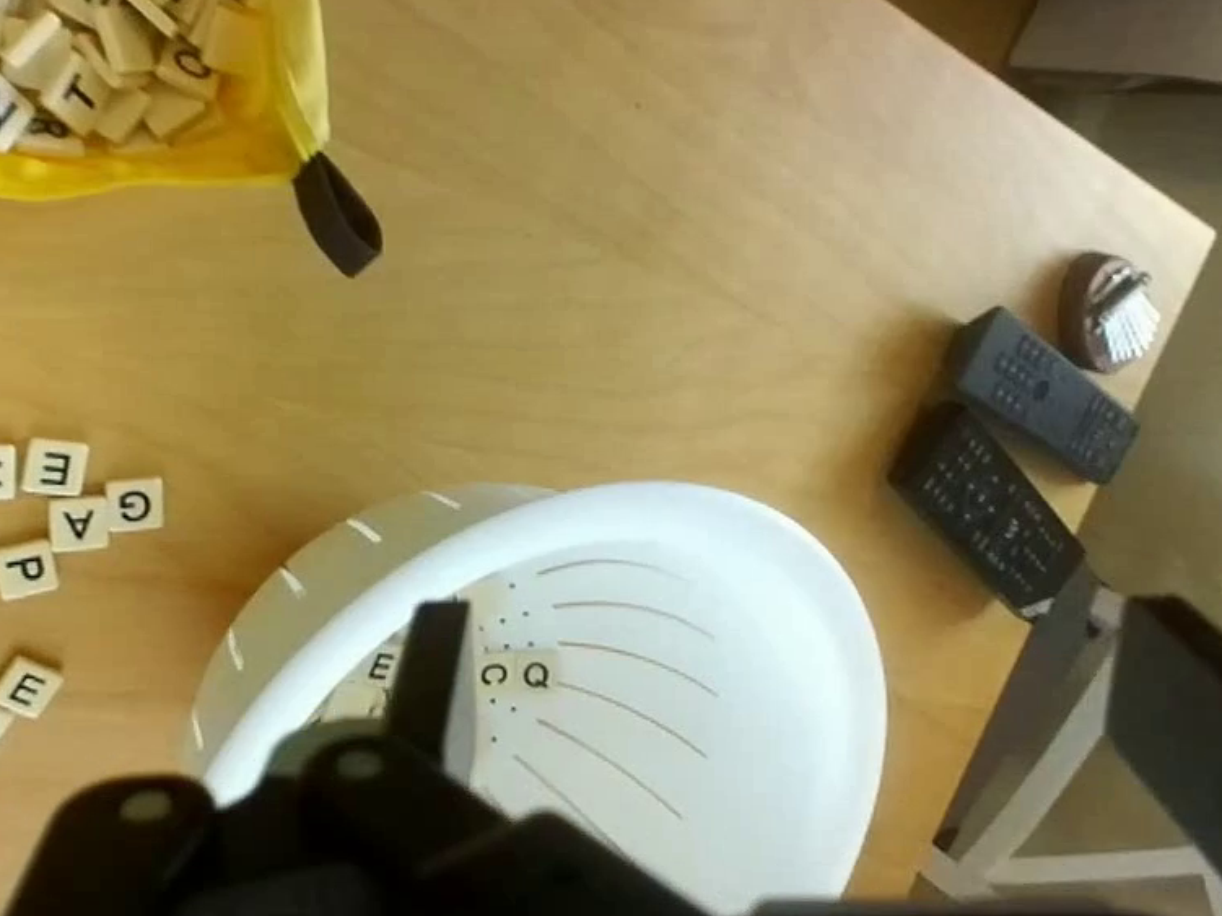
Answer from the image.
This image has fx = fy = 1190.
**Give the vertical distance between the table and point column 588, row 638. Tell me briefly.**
Measured up from the table, point column 588, row 638 is at 4.0 centimetres.

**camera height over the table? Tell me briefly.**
The lens's height over the table is 41.9 centimetres.

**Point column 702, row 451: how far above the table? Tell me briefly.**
Point column 702, row 451 is 0.0 centimetres above the table.

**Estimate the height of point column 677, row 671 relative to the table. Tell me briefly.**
Measured up from the table, point column 677, row 671 is at 7.3 centimetres.

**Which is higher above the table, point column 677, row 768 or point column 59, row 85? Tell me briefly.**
The one that's higher is point column 677, row 768.

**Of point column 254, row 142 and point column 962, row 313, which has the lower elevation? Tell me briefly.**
Of point column 254, row 142 and point column 962, row 313, point column 962, row 313 is lower.

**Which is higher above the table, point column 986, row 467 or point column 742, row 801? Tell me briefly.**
Of point column 986, row 467 and point column 742, row 801, point column 742, row 801 is higher.

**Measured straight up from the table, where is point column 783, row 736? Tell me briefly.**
Relative to the table, the height of point column 783, row 736 is 12.0 centimetres.

